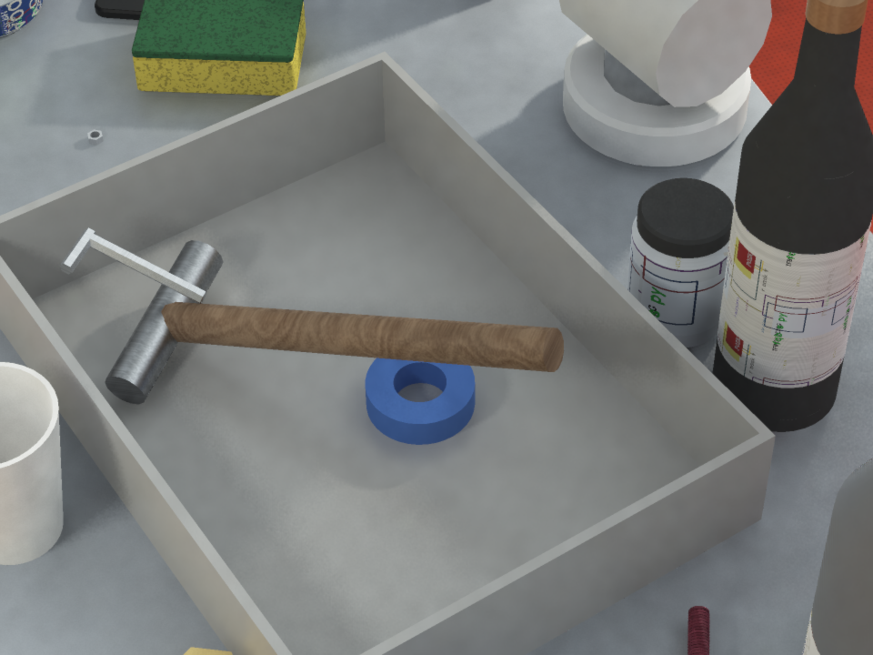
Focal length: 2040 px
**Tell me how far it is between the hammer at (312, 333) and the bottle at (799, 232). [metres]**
0.29 m.

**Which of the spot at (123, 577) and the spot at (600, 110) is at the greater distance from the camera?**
The spot at (600, 110).

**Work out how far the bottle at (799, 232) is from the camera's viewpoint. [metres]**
1.10 m.

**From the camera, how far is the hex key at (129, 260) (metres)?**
1.23 m.

